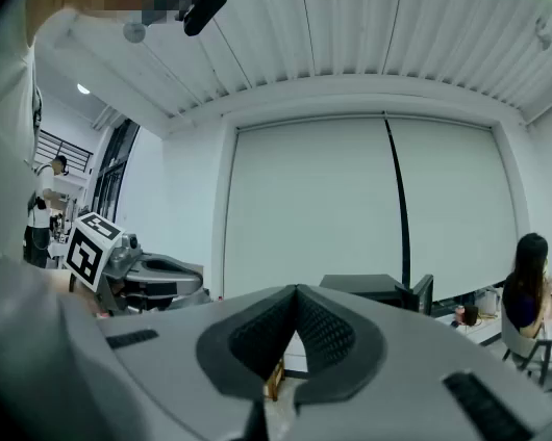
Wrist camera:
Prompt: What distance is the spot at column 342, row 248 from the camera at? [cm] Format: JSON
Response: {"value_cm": 135.6}

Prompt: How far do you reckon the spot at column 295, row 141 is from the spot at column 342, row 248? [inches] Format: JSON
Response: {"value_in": 49.4}

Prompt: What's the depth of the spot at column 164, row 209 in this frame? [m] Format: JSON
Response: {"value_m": 1.867}

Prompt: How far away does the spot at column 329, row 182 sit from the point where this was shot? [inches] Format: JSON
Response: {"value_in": 57.8}

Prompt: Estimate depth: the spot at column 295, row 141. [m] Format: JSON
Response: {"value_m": 1.647}

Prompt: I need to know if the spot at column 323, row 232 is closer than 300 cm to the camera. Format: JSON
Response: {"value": true}

